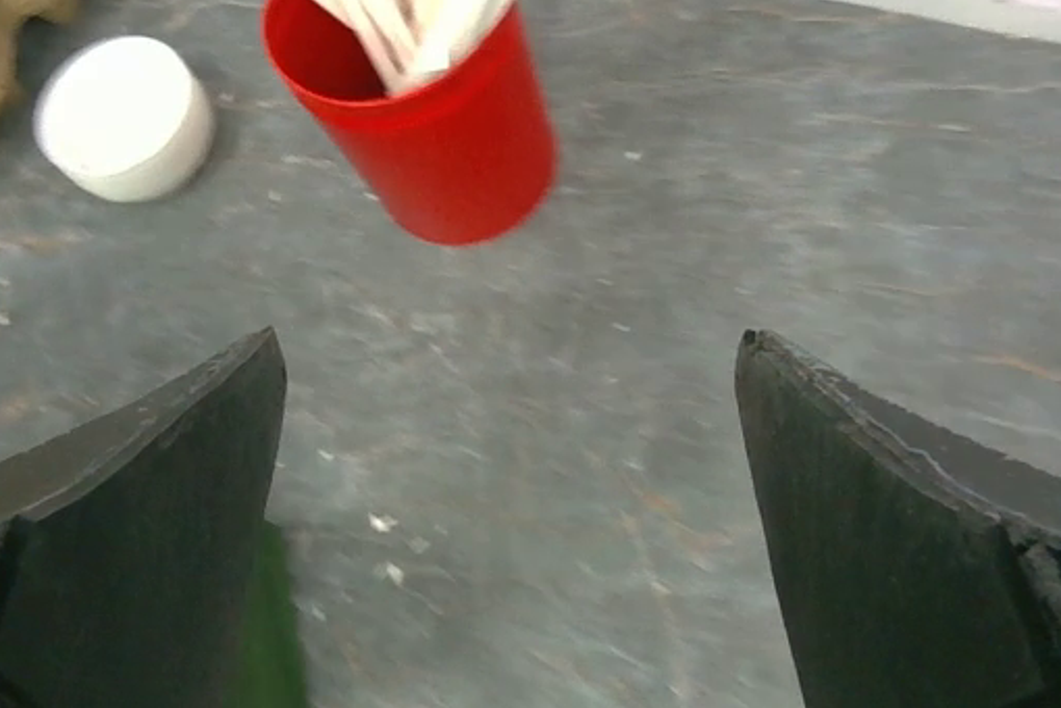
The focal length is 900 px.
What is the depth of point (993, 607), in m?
0.069
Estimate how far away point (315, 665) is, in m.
0.431
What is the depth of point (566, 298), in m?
0.473
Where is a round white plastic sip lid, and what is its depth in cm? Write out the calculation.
Pixel: (115, 105)
Opposite edges: (40, 142), (187, 69)
Apparent size = √((187 − 40)² + (142 − 69)²) = 164 px
Physical size ≈ 9.3 cm
Depth = focal length × physical size ÷ apparent size = 900 × 9.3 ÷ 164 = 51.0 cm
